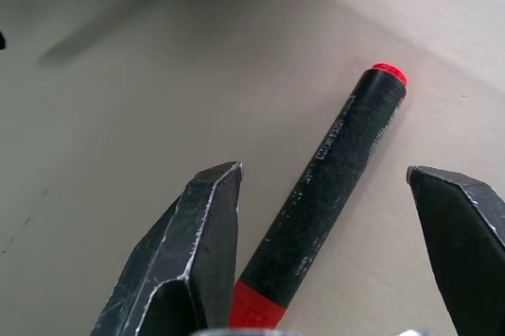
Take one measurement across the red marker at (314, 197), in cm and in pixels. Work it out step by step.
True size ≈ 1.8 cm
Edges: (294, 186), (340, 211)
Size in pixels = √((340 − 294)² + (211 − 186)²) = 52 px
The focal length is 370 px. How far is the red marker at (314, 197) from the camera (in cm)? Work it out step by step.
Distance = focal length × true size ÷ size in pixels = 370 × 1.8 ÷ 52 = 12.8 cm
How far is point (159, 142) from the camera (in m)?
0.14
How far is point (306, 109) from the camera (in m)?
0.15
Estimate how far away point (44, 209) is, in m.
0.14
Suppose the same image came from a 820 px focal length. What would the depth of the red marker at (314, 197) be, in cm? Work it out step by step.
Distance = focal length × true size ÷ size in pixels = 820 × 1.8 ÷ 52 = 28.4 cm
